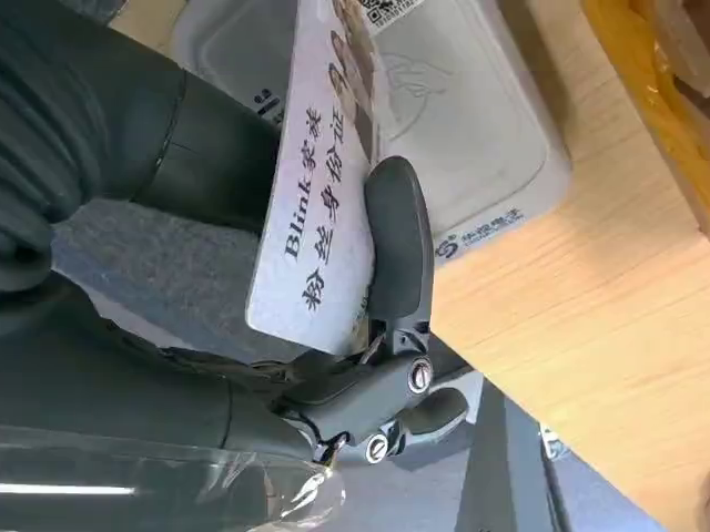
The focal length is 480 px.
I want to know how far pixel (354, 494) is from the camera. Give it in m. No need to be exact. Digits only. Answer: 2.14
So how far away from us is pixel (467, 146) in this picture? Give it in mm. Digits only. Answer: 160
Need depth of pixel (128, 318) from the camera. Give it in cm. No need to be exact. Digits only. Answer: 150
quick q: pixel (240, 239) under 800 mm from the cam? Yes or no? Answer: No.
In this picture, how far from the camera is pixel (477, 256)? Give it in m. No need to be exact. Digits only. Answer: 0.22
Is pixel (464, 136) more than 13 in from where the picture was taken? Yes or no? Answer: No.
